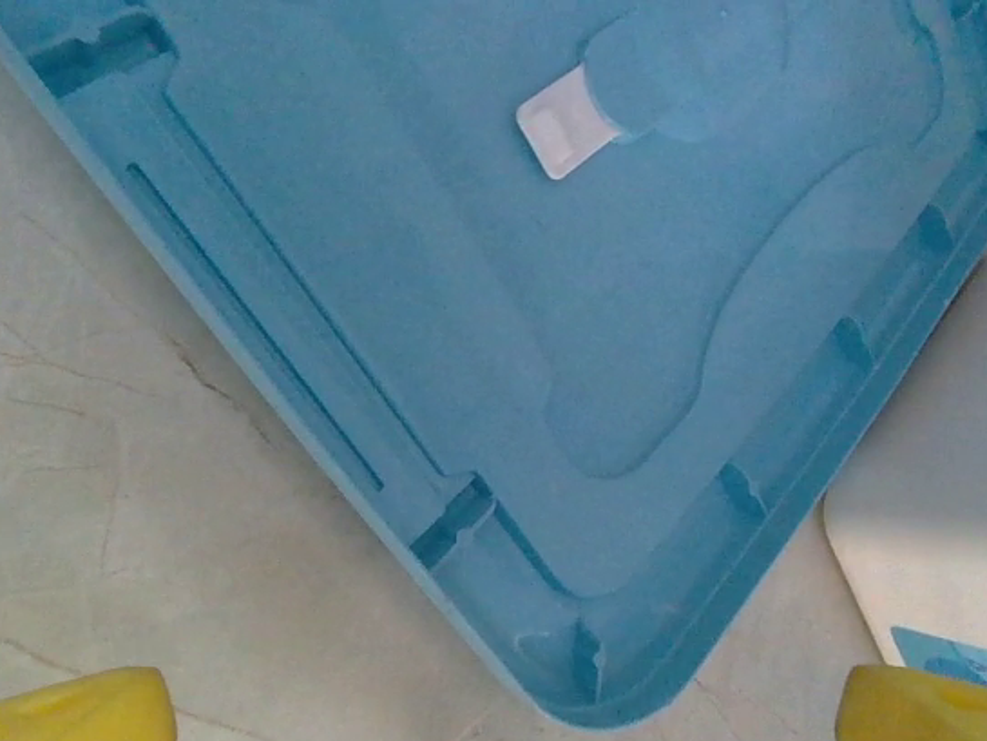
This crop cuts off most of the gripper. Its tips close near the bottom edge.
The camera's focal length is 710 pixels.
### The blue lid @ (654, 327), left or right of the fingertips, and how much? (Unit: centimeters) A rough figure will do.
right: 4

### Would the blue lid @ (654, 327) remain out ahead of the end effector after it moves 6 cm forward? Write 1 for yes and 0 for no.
1

